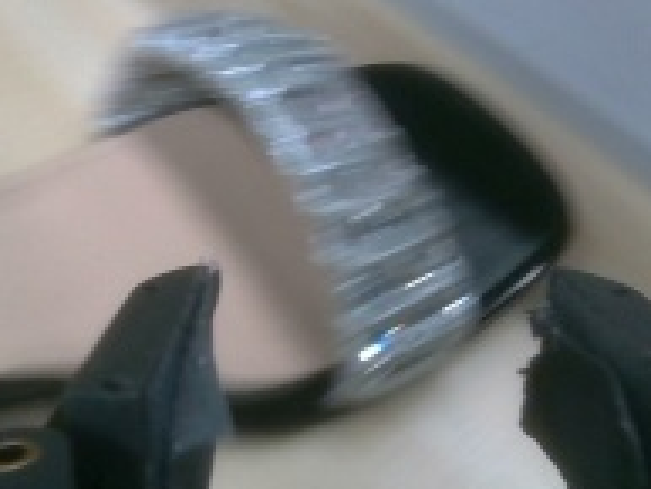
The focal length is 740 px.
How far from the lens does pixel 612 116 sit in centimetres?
19.9

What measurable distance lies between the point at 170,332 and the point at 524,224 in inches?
4.40

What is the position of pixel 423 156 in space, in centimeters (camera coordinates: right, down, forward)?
(2.3, -2.1, 17.6)

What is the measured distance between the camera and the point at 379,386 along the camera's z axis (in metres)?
0.152

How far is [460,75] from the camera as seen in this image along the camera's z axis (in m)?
0.209

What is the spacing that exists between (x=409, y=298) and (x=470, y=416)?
0.034 meters

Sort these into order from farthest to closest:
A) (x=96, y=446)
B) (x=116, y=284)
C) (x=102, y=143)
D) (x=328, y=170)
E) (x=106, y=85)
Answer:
1. (x=106, y=85)
2. (x=102, y=143)
3. (x=116, y=284)
4. (x=328, y=170)
5. (x=96, y=446)

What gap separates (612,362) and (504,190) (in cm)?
10.0

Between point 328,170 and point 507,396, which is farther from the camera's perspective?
point 507,396

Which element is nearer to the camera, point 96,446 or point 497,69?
point 96,446

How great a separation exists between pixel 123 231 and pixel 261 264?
34 mm

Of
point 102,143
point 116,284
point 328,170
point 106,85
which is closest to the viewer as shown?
point 328,170

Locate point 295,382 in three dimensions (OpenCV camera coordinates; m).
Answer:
(-0.006, 0.028, 0.149)

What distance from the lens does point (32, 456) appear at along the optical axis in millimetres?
65

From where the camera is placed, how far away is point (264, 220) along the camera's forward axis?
0.166 meters

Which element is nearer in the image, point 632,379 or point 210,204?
point 632,379

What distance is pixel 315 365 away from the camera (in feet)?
0.493

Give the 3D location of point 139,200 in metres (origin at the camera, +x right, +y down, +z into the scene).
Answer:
(-0.044, -0.010, 0.172)

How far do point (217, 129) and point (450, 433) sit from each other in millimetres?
88

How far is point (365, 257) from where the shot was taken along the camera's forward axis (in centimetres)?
13.9

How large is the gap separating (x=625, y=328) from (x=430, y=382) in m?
0.084

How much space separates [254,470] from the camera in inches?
6.04

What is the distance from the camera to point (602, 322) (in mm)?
85
